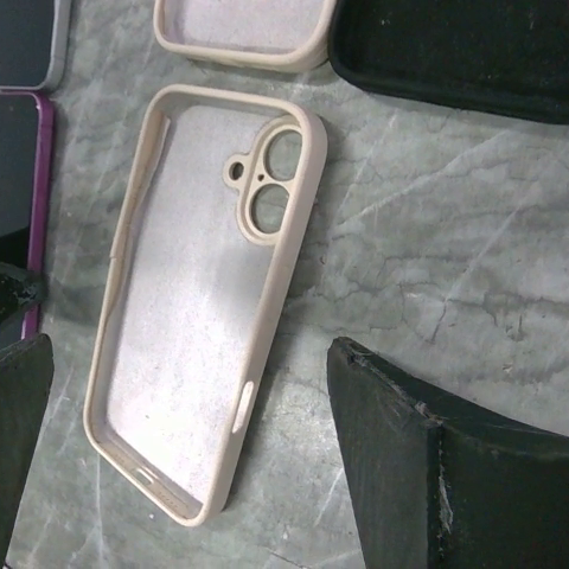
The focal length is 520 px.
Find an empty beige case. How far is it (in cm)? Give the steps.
Location: (202, 296)
Edges: (145, 495), (246, 93)
Size in the image = √((246 - 145)² + (495 - 93)²) = 414 px
True size ≈ 15.3 cm
Depth = focal length · true size / size in the image = 520 · 15.3 / 414 = 19.2 cm
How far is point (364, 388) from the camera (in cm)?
11.2
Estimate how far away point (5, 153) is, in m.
0.263
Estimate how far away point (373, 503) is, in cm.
10.7
